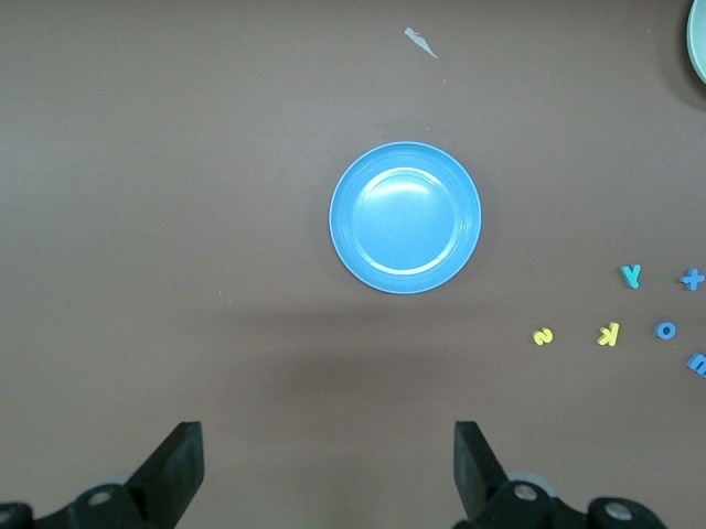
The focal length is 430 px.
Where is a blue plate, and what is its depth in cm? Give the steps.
Position in the image: (405, 203)
Edge pixels: (405, 142), (405, 293)
Size in the image = 293 - 142 = 151 px
Real size ≈ 19.7 cm
Distance = focal length × real size / size in the image = 430 × 19.7 / 151 = 56.1 cm
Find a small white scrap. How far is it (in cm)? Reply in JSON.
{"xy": [417, 39], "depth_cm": 54.9}
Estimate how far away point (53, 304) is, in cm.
59.4
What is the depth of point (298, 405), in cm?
61.0
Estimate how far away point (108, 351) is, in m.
0.602
